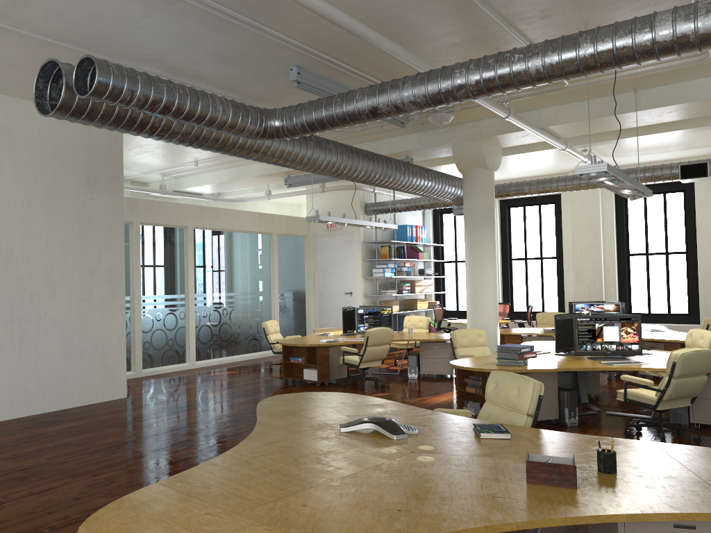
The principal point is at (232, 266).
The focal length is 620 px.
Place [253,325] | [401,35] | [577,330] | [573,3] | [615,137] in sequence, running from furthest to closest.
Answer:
[253,325] → [615,137] → [577,330] → [401,35] → [573,3]

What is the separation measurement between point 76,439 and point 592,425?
20.1ft

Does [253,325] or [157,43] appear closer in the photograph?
[157,43]

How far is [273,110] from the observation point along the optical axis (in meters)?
6.75

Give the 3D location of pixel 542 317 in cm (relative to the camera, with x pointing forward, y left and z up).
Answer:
(1364, -687, -113)

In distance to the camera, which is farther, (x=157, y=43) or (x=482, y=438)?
(x=157, y=43)

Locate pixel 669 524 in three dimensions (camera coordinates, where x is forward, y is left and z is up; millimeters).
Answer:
(3026, -2149, -1268)

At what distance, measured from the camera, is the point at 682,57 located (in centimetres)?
751

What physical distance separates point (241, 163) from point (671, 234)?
15925mm

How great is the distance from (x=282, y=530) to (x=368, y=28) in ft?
15.1

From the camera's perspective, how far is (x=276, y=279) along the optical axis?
1533 centimetres

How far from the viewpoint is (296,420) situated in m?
4.67

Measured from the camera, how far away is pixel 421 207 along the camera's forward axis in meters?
14.7

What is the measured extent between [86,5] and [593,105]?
24.8 ft

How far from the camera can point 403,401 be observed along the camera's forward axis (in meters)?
9.08

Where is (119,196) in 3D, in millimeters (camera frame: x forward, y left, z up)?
(9874, 1808, 1130)

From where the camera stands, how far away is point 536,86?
16.9 feet

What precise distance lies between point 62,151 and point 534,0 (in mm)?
6347

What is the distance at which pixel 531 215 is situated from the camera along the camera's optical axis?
72.8 ft

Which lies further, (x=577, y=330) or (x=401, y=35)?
(x=577, y=330)

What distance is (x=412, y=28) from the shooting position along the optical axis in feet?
21.3

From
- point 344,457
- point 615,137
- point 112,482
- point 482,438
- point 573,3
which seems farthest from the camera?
point 615,137

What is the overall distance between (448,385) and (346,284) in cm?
565
